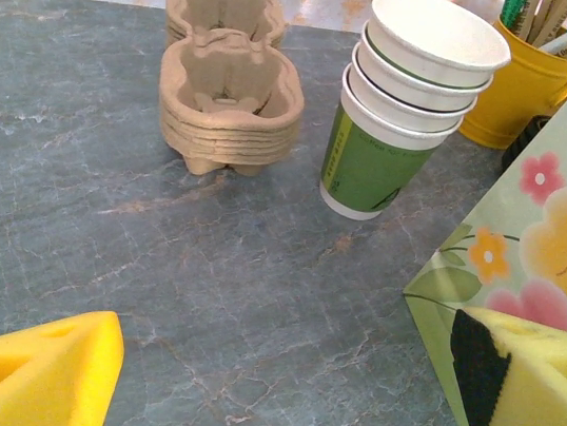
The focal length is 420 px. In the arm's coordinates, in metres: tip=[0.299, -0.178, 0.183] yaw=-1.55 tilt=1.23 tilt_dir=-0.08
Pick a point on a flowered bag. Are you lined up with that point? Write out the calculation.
Flowered bag: at (532, 255)
Spot straight below the gripper: below the picture
Offset right in the picture ~ 0.130 m
Offset up in the picture ~ 0.068 m
Picture right, in the arm's axes = (cos(yaw), sin(yaw)) = (cos(-1.55), sin(-1.55)) = (0.021, -1.000)
Picture up, in the arm's axes = (-sin(yaw), cos(yaw)) = (1.000, 0.021)
Move = offset right * picture right + offset up * picture up = 0.130 * (0.021, -1.000) + 0.068 * (1.000, 0.021) = (0.071, -0.129) m
Goal = tip + move = (0.299, -0.178) + (0.071, -0.129) = (0.370, -0.307) m
Distance to move = sqrt(0.071**2 + (-0.129)**2) = 0.147 m
Lined up (within 0.02 m)? 0.147 >= 0.02, so no
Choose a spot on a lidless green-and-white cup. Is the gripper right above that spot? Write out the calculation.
Lidless green-and-white cup: at (373, 155)
Spot straight below the gripper: below the picture
Offset right in the picture ~ 0.086 m
Offset up in the picture ~ 0.169 m
Picture right, in the arm's axes = (cos(yaw), sin(yaw)) = (cos(-1.55), sin(-1.55)) = (0.021, -1.000)
Picture up, in the arm's axes = (-sin(yaw), cos(yaw)) = (1.000, 0.021)
Move = offset right * picture right + offset up * picture up = 0.086 * (0.021, -1.000) + 0.169 * (1.000, 0.021) = (0.171, -0.082) m
Goal = tip + move = (0.299, -0.178) + (0.171, -0.082) = (0.470, -0.260) m
Distance to move = sqrt(0.171**2 + (-0.082)**2) = 0.190 m
Lined up (within 0.02 m)? 0.190 >= 0.02, so no
